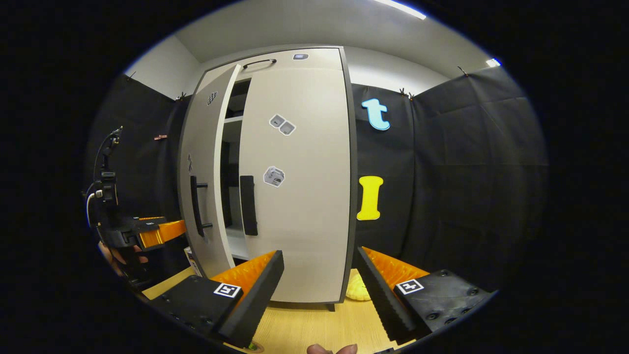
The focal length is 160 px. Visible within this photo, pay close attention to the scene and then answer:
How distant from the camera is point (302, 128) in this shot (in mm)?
320

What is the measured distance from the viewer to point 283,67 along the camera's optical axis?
35.5 cm

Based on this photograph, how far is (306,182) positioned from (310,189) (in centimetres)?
1.7

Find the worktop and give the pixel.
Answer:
(314, 324)

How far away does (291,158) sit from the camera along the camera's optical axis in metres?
0.32

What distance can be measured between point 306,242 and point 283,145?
0.24 metres

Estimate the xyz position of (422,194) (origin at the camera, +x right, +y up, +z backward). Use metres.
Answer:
(0.739, -0.106, -0.906)

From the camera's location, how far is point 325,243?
12.85 inches

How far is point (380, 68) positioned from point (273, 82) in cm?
160.4

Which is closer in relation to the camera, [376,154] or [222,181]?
[222,181]

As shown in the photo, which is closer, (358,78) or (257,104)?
(257,104)

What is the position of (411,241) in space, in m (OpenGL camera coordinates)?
(0.715, -0.511, -0.942)

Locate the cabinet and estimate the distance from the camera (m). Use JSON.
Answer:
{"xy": [295, 171], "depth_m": 0.319}

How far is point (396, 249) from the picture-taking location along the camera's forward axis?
100.9 cm

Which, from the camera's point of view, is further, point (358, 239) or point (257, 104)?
point (358, 239)

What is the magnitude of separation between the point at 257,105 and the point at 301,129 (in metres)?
0.13

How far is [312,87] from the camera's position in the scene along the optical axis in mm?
324

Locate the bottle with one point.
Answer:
(253, 346)

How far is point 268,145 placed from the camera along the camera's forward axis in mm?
314

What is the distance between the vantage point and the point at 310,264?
12.96 inches
